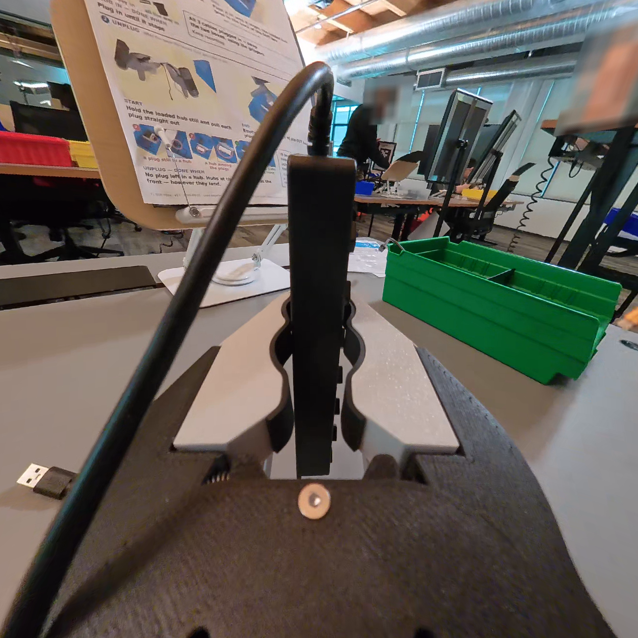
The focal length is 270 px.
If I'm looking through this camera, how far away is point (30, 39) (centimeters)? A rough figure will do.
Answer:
About 449cm from the camera.
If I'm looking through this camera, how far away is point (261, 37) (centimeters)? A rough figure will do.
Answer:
About 39cm from the camera.
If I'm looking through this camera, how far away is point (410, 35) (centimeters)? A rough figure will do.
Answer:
About 440cm from the camera.
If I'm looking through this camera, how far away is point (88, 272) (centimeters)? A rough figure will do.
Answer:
About 46cm from the camera.
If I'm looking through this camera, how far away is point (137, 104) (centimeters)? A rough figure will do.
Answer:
About 29cm from the camera.
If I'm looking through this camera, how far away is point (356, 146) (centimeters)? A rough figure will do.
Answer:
About 300cm from the camera.
